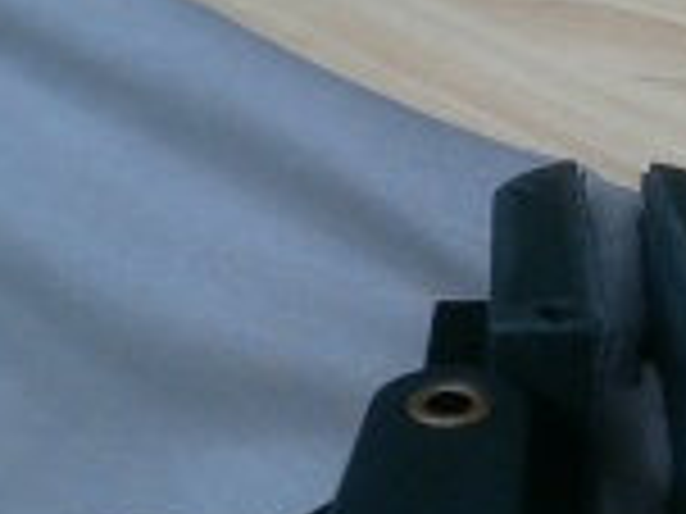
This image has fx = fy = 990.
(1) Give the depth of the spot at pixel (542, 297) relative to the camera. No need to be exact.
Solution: 8 cm
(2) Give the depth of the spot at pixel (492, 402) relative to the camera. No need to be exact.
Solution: 7 cm
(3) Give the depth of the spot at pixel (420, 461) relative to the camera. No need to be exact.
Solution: 7 cm
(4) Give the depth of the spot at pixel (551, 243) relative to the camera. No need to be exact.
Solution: 8 cm
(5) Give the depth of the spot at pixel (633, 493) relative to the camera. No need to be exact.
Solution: 8 cm
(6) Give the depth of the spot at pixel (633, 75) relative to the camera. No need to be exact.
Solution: 24 cm
